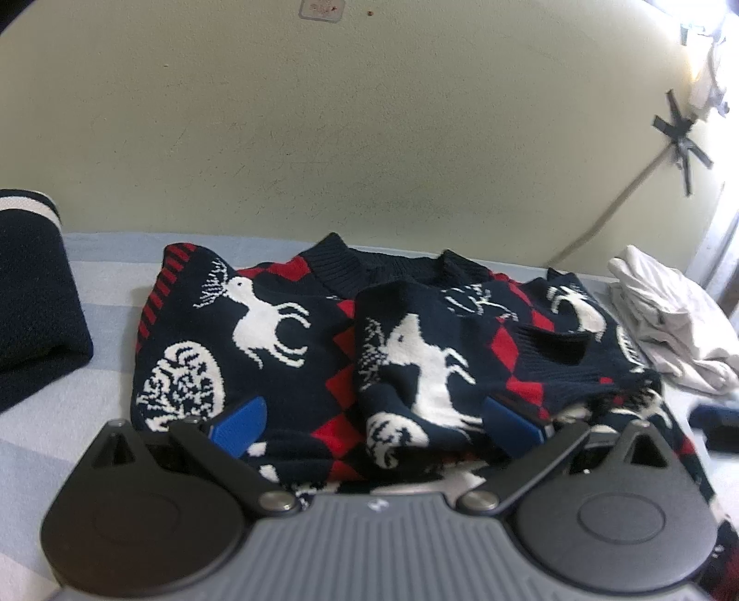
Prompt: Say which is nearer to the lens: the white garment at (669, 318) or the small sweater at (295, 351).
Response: The small sweater sits closer.

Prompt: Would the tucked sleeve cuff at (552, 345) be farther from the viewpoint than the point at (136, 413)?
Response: Yep.

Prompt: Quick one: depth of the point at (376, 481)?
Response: It's about 13.6 centimeters away.

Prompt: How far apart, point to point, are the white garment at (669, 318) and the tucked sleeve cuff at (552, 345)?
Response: Somewhere around 18.5 centimeters.

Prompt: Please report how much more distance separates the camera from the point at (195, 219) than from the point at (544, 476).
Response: The point at (195, 219) is 21.6 centimeters farther back.

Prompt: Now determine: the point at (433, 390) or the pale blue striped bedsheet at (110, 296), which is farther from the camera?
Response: The pale blue striped bedsheet at (110, 296) is the farther one.

